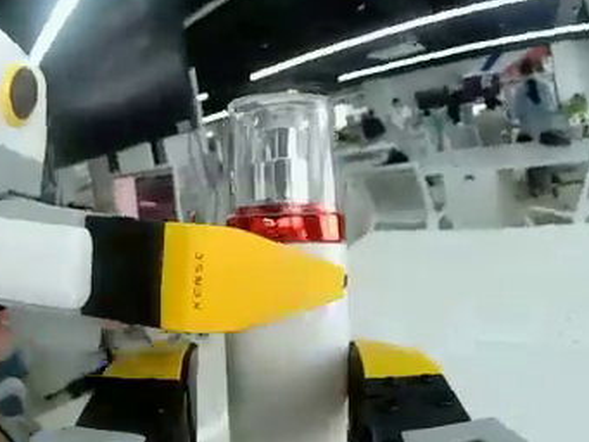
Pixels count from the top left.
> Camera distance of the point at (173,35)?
0.534 m
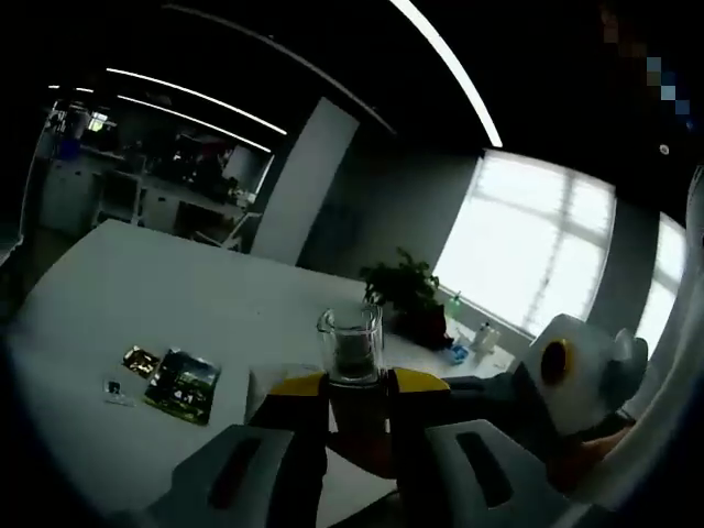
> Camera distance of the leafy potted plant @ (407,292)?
0.978 m
